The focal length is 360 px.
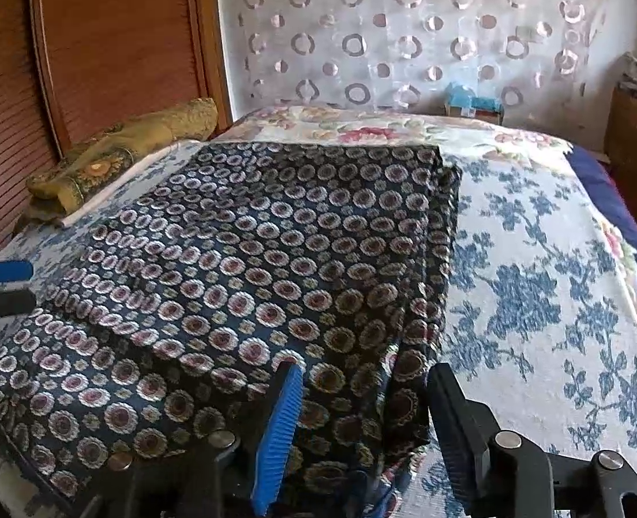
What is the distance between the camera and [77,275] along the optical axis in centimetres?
27.5

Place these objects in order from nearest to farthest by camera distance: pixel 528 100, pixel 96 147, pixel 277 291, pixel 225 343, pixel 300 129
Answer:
pixel 225 343
pixel 277 291
pixel 96 147
pixel 300 129
pixel 528 100

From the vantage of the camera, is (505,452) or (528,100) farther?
(528,100)

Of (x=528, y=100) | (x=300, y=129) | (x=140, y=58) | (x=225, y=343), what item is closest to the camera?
(x=225, y=343)

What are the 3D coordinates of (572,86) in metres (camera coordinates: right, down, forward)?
(1.322, -0.975, 1.413)

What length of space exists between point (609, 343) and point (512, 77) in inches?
74.06

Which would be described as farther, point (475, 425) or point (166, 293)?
point (166, 293)

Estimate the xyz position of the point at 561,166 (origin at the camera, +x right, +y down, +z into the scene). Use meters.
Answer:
(0.783, -0.322, 0.952)

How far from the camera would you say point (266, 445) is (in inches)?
3.13

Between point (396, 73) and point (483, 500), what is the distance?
6.869 feet

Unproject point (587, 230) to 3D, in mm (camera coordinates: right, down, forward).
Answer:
(298, -38, 319)

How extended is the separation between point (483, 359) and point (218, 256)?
21.1cm

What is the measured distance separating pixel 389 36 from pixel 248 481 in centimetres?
209.0

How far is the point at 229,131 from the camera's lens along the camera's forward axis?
128.0 cm

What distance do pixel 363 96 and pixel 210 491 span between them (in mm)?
2146

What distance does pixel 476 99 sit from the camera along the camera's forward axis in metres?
1.644

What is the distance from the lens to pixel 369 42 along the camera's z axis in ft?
5.680

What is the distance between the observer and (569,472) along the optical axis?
58 millimetres

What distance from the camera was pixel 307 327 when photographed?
8.44 inches

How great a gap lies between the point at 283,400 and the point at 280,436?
1.2cm

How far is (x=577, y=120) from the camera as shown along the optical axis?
59.26 inches

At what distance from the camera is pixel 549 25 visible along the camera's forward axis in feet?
4.190
